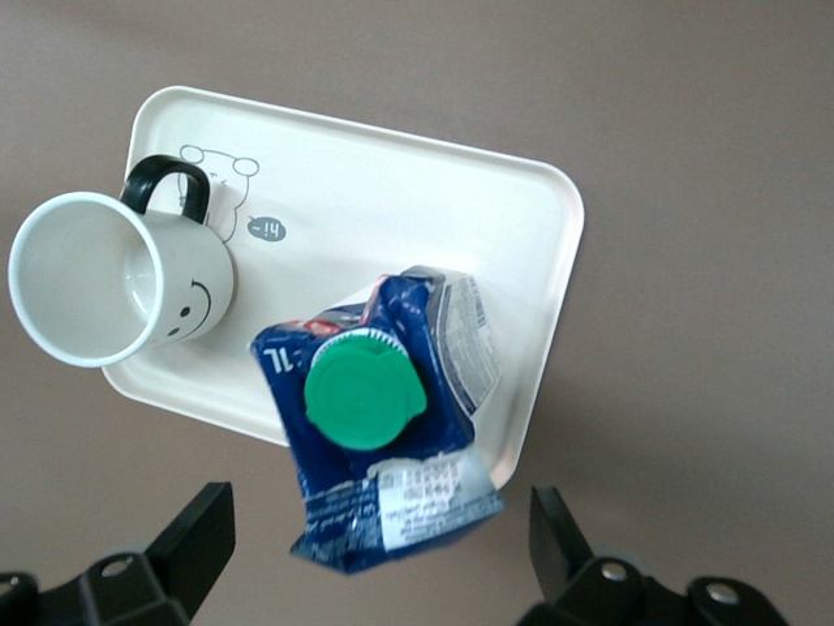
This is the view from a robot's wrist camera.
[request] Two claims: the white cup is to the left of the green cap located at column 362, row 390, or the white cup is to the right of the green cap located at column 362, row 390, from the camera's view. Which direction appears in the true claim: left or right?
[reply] left
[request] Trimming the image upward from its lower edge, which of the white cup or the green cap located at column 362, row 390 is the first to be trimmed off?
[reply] the green cap
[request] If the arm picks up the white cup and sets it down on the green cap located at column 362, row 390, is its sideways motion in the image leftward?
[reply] no
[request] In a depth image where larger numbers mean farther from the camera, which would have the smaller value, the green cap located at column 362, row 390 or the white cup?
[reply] the green cap
